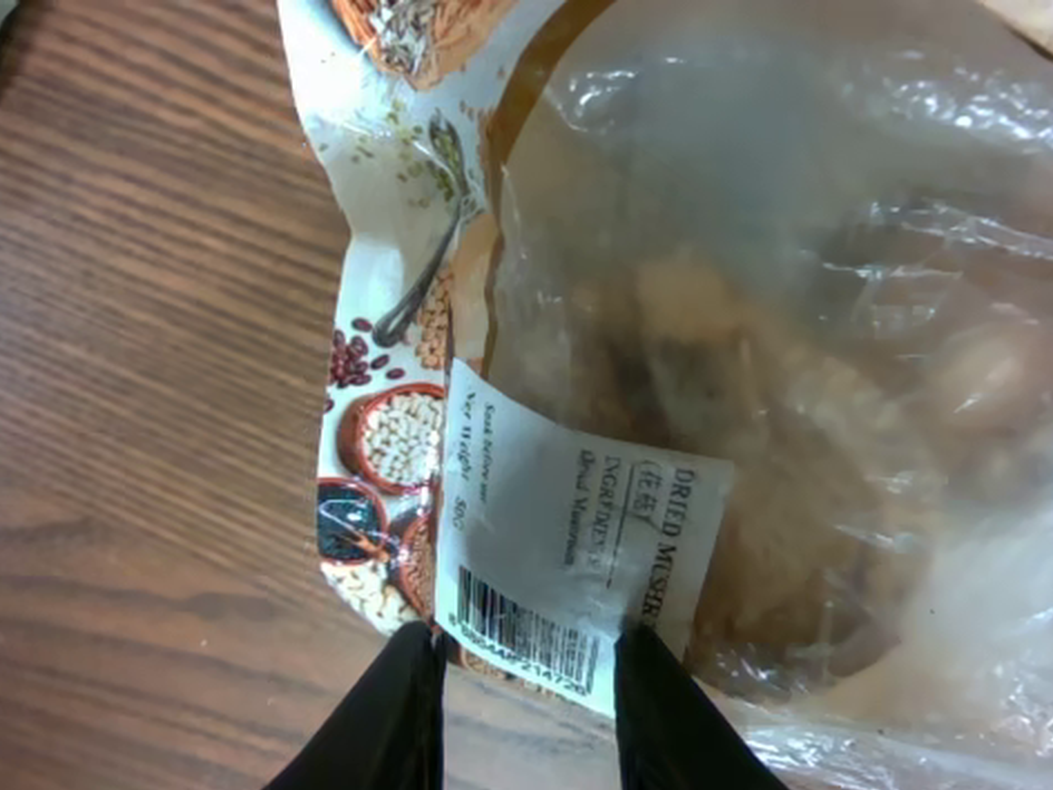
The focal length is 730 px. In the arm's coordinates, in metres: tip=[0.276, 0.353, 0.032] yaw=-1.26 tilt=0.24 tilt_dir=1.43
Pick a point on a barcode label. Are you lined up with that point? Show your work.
Barcode label: pixel (547, 648)
Where the gripper would land: (551, 652)
Offset right in the picture ≈ 0.000 m
Offset up in the picture ≈ 0.000 m
Picture right, in the arm's axes = (cos(yaw), sin(yaw)) = (cos(-1.26), sin(-1.26)) = (0.306, -0.952)
Picture up, in the arm's axes = (-sin(yaw), cos(yaw)) = (0.952, 0.306)
Move = offset right × picture right + offset up × picture up = 0.000 × (0.306, -0.952) + 0.000 × (0.952, 0.306) = (0.000, 0.000) m
New position = tip + move = (0.276, 0.353) + (0.000, 0.000) = (0.276, 0.353) m
Length of the move = √(0.000² + 0.000²) = 0.000 m
Lined up (within 0.02 m)? 0.000 < 0.02, so yes
